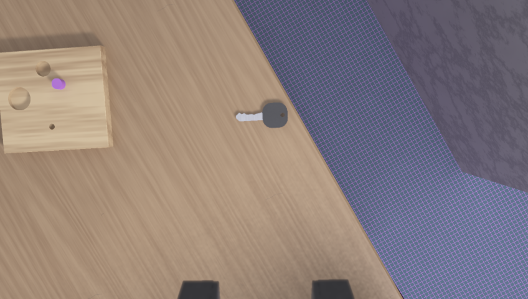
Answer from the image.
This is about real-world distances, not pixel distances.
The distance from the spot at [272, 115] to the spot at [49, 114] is 8.1 inches.
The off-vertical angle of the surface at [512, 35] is 0 deg.
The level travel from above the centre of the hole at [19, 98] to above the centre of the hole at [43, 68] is 1.4 inches.
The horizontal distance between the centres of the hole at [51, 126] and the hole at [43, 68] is 2.1 inches.
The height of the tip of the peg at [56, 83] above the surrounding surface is 0.3 inches.
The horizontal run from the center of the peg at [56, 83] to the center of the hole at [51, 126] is 1.6 inches.
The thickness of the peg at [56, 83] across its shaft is 0.4 inches.
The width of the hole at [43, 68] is 0.6 inches.
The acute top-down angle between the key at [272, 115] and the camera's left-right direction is 3 deg.
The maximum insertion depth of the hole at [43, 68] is 0.2 inches.
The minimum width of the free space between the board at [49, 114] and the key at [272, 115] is 4.7 inches.
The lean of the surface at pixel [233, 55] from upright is 90 deg.
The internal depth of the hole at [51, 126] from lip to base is 0.2 inches.
